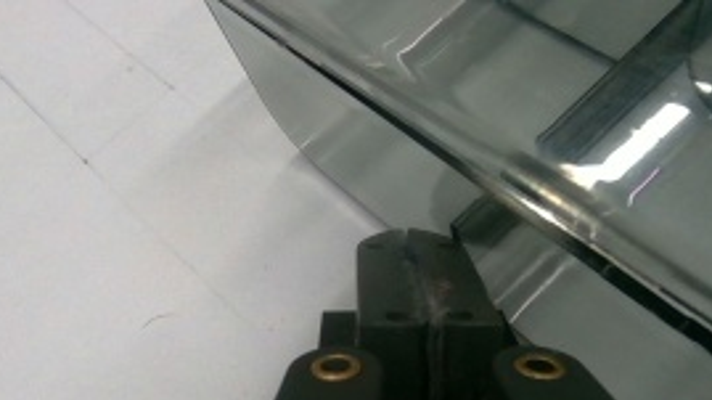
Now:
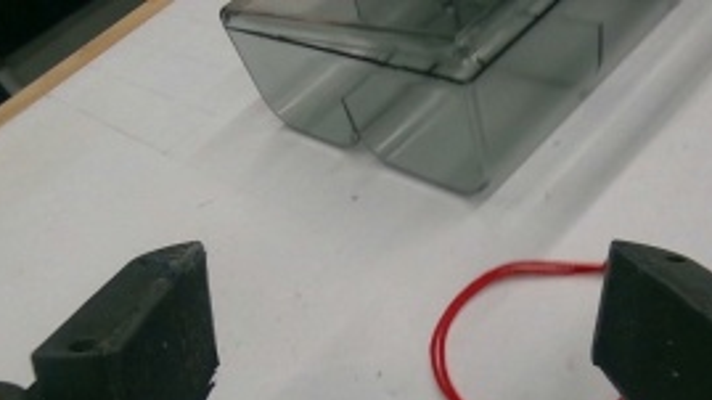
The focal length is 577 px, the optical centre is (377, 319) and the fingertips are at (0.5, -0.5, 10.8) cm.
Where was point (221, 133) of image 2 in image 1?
[188, 141]
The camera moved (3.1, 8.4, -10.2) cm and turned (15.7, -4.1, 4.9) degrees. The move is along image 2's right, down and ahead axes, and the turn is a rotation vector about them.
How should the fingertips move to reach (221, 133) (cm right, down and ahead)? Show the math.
Same point in image 1: (188, 141)
Lens distortion: small
Without the rotation = (188, 141) rotated by (-15.7, 4.1, -4.9) degrees = (233, 320)
Shift in y = 320 - 133 = 187 px
Pixels from centre = 320 - 319 = 1 px
Depth = (focal length * move down - pixels from centre * move ahead) / shift = (577 * 8.4 - 1 * (-10.2)) / 187 = (4846.8 - (-10.2)) / 187 = 4857 / 187 = 26.0 cm
Right of the camera = (x - centre x) * depth / focal length = (221 - 377) * 26.0 / 577 = -7.0 cm
Down from the camera = (y - centre y) * depth / focal length = (133 - 319) * 26.0 / 577 = -8.4 cm
From the fingertips = (right, down, depth) - fingertips = (-7.0, -8.4, 26.0) - (0.5, -0.5, 10.8) = (-7.5, -7.9, 15.2) cm
Would closing now pinch that exact spot? no
